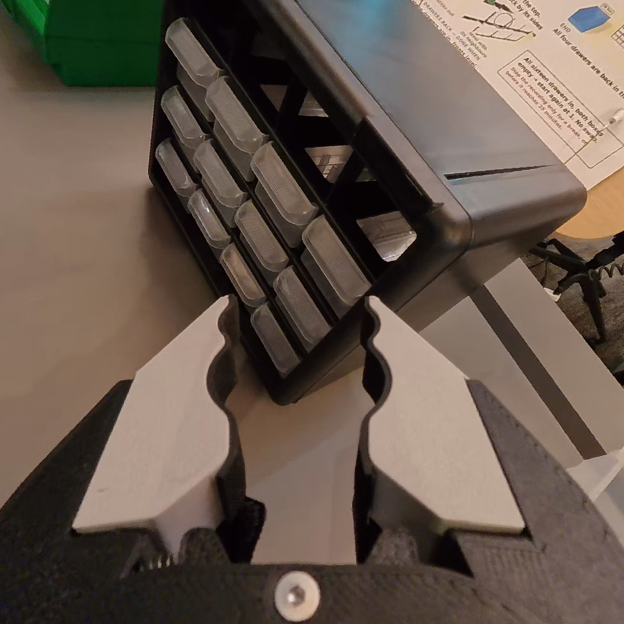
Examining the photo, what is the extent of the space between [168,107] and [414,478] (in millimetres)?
329

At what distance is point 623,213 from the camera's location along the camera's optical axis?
340 mm

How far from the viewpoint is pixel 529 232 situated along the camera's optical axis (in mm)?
214

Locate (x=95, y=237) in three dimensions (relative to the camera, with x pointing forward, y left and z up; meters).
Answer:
(0.325, 0.188, 0.061)

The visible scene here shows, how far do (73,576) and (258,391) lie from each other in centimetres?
26.3

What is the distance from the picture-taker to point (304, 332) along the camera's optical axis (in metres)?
0.244

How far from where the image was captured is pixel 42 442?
231 millimetres

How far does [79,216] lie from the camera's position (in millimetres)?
330

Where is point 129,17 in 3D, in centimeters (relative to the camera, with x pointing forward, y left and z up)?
(38.5, 18.0, 28.4)

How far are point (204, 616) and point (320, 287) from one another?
203 millimetres

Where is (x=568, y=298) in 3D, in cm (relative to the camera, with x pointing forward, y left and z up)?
(207.8, -136.6, 5.4)

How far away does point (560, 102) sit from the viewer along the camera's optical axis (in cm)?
36.2

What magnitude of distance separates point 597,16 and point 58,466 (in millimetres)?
515

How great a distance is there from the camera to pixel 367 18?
234 mm

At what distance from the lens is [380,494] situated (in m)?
0.069

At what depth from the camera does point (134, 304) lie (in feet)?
1.011

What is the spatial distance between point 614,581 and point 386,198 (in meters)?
0.215
